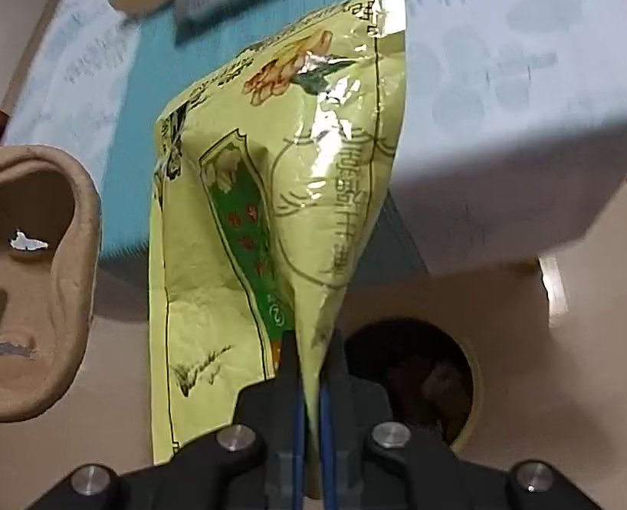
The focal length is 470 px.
- Camera-to-spot at <333, 441> range in centimeters?
- About 8.3 cm
- From the camera, how far is the spot at <70, 268> in centimeters?
- About 13.9 cm
- Does the spot at <372, 436> appear closer to the camera than the spot at <112, 20> in this picture? (yes/no)
- Yes
- Looking at this photo, what's the depth of the spot at <437, 26> in centimeters?
- About 26.9 cm
- Is the spot at <323, 253> farther from the camera than the spot at <119, 506>? (yes/no)
- Yes
- Work out how far the spot at <333, 441> is from the spot at <372, 436>. I need it in centimeters.
- About 0.7 cm
